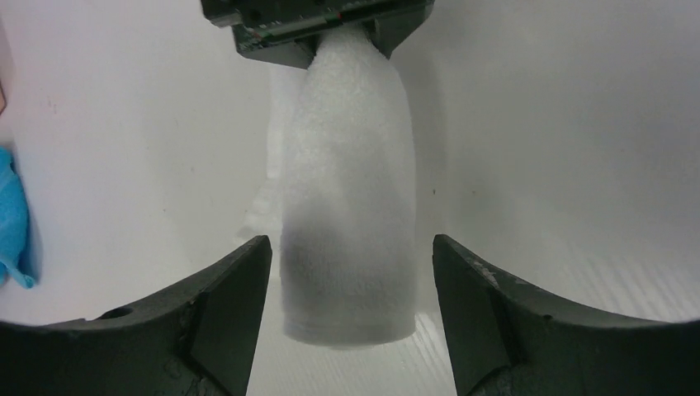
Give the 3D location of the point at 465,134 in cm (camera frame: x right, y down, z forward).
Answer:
(5.8, -3.4, 18.7)

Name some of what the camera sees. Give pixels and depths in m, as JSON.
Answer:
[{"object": "white towel", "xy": [347, 190], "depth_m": 0.145}]

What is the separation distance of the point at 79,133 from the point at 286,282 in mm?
314

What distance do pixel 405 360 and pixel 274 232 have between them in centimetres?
11.2

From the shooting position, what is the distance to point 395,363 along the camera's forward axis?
19.4 centimetres

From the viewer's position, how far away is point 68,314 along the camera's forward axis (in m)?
0.321

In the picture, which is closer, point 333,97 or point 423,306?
point 333,97

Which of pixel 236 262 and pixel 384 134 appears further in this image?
pixel 384 134

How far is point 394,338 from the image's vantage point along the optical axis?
0.147 m

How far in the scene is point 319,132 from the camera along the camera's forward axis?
146 mm

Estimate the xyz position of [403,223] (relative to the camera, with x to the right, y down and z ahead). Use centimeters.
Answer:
(2.1, 1.0, 15.4)

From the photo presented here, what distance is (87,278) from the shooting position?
31.3 cm

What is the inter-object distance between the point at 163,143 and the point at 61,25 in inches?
8.46

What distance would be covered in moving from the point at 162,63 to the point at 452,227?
0.267 meters

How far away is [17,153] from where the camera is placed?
38.0 cm

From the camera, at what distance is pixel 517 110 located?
178 mm

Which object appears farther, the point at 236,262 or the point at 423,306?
the point at 423,306

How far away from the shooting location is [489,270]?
10.2cm
